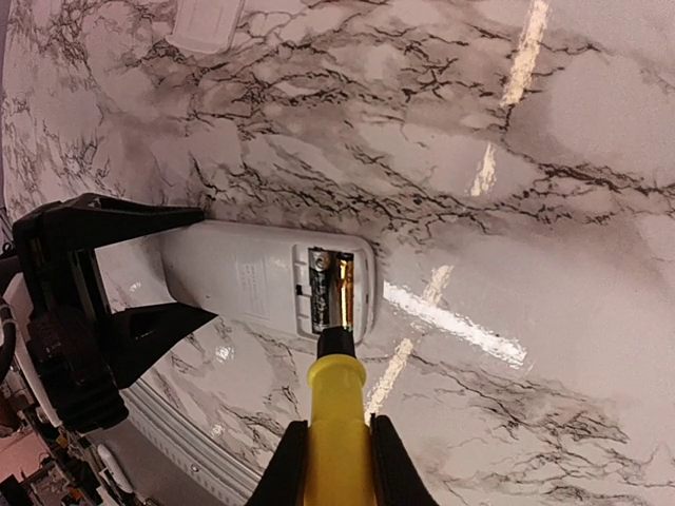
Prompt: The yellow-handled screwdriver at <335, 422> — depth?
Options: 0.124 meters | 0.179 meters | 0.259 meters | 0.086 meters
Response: 0.086 meters

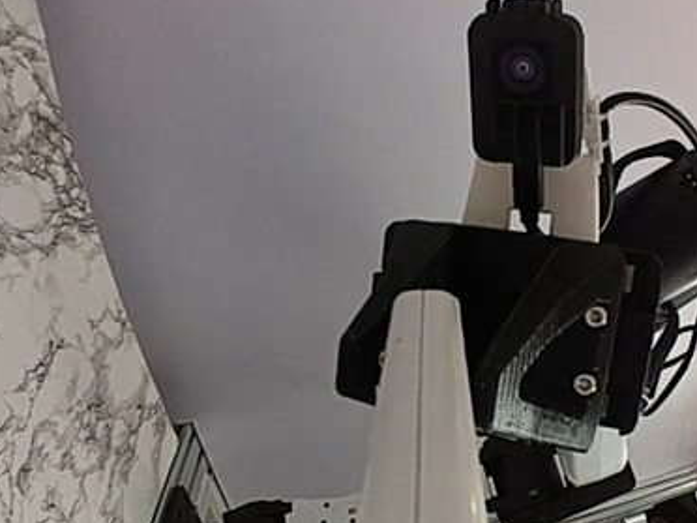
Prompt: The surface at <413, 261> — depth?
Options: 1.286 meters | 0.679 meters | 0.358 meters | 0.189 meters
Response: 0.189 meters

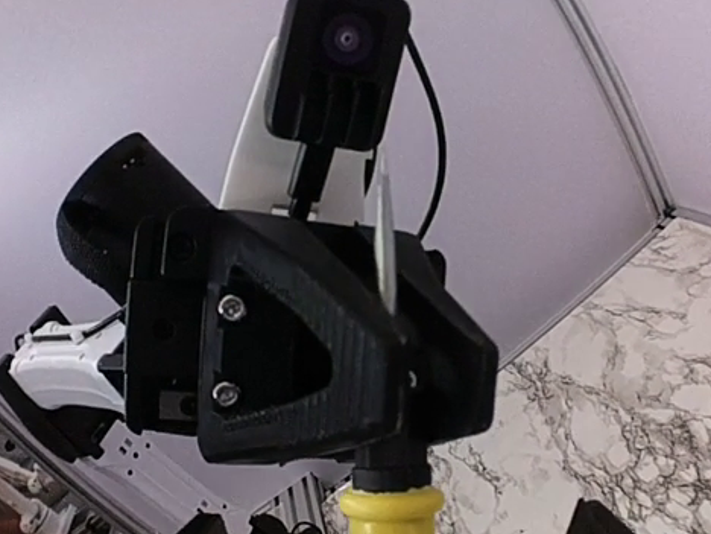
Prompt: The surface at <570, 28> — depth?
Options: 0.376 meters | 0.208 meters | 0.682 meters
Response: 0.682 meters

